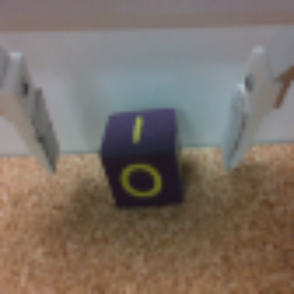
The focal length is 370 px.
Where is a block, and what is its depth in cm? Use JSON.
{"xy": [141, 152], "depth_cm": 16.8}
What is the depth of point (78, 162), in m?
0.227
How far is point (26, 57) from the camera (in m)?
0.201
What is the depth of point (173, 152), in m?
0.167
